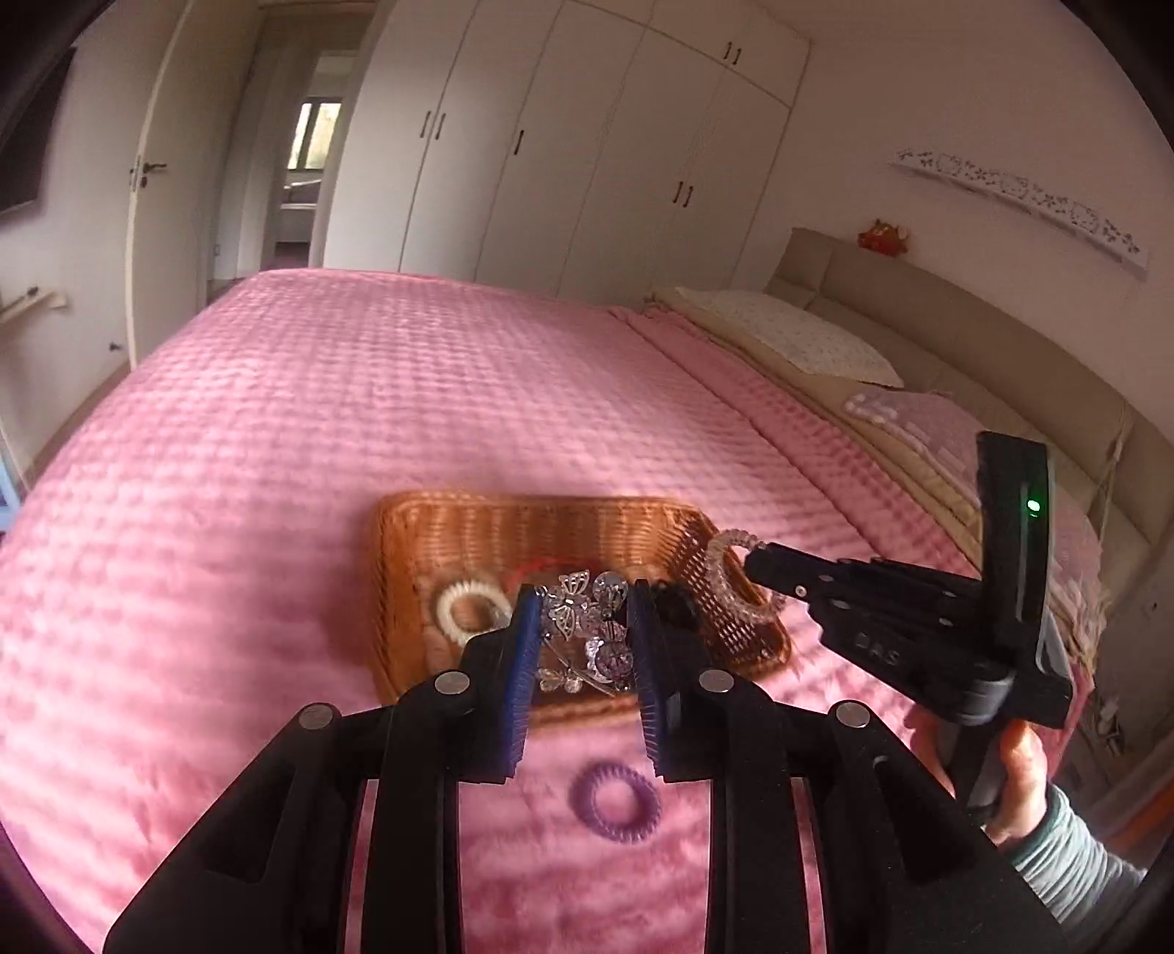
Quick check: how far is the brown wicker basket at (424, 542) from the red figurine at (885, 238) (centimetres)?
192.5 centimetres

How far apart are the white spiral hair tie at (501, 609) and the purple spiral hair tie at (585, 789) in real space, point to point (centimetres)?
13.6 centimetres

